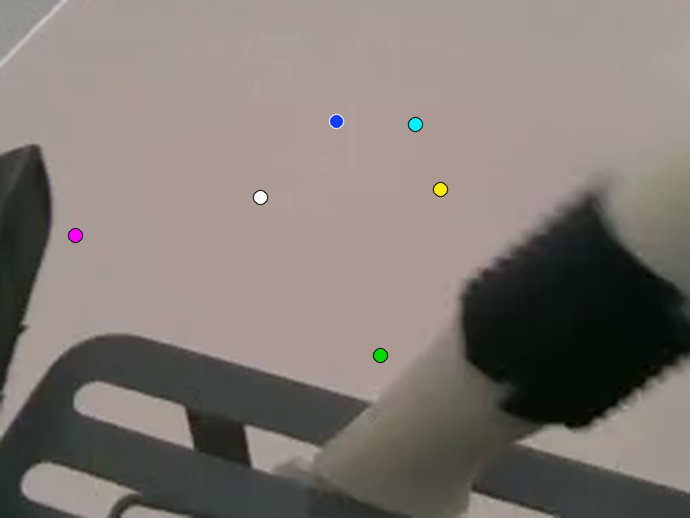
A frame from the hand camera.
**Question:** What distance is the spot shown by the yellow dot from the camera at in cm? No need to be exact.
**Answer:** Looks like 54 centimetres.

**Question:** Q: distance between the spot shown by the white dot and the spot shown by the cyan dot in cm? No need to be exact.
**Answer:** My estimate is 12 centimetres.

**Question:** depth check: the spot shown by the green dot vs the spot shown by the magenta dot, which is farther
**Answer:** My answer is the spot shown by the magenta dot.

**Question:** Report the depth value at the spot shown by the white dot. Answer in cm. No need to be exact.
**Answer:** The camera is 56 centimetres from the spot shown by the white dot.

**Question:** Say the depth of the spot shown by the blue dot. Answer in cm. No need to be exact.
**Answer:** Looks like 62 centimetres.

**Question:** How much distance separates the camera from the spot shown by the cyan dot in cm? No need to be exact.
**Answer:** 60 centimetres, roughly.

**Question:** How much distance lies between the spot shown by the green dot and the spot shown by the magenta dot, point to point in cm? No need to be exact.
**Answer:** Roughly 23 centimetres in a straight line.

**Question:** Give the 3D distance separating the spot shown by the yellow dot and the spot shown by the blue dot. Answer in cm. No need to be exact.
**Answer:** Estimated: 11 centimetres.

